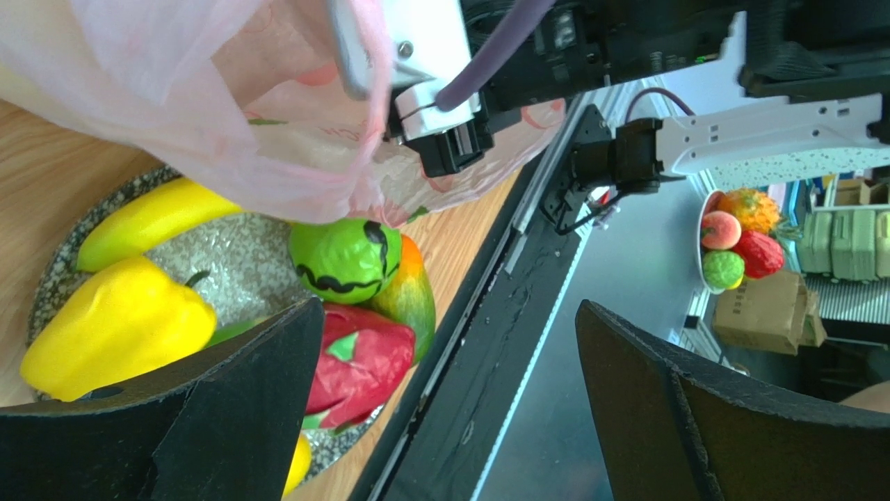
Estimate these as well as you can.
**the fingertips are the origin. camera axes are x right, y down, z forward. where is the green melon, in millimetres?**
(-72, -17, 157)

**In millimetres, what are the coordinates of the mango in a camera-aligned frame (x right, y down, z forward) whose origin is the gripper's fingertip point?**
(-34, 17, 232)

**The camera defines the axes x right, y down, z forward. What's the position of the banana relative to it in millimetres?**
(-190, -22, 279)

